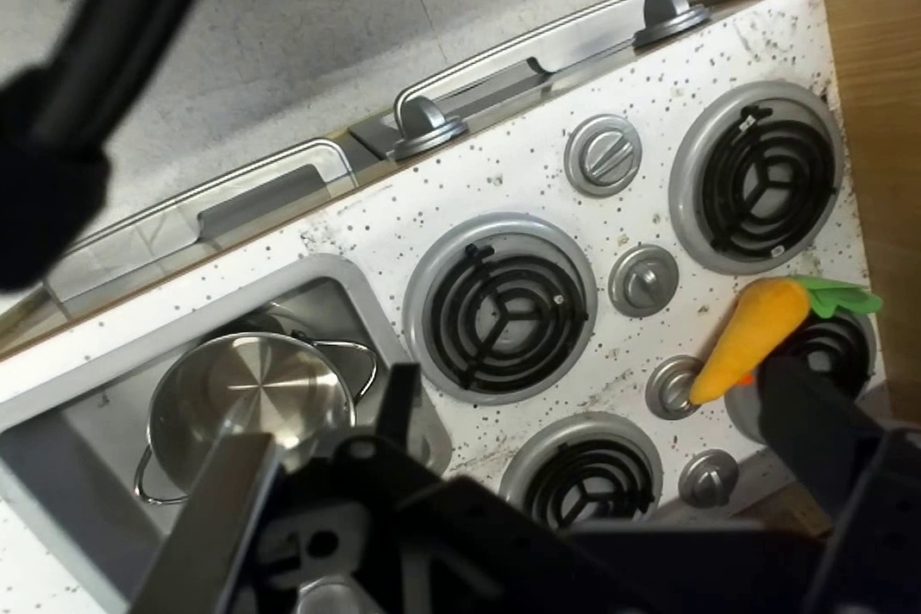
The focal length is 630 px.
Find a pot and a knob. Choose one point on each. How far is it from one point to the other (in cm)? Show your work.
Pot: at (234, 380), depth: about 45.3 cm
Knob: at (669, 386), depth: about 50.0 cm
Gap in the image plane: about 32.4 cm
Depth gap = 50.0 - 45.3 = 4.7 cm
Distance = sqrt(gap in the image plane^2 + depth gap^2) = sqrt(32.4^2 + 4.7^2) = 32.7 cm
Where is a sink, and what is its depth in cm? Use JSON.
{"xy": [93, 491], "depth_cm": 45.3}
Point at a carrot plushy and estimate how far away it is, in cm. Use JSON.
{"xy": [748, 340], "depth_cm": 47.1}
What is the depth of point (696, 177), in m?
0.450
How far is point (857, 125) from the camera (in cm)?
44.4
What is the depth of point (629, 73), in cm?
42.6
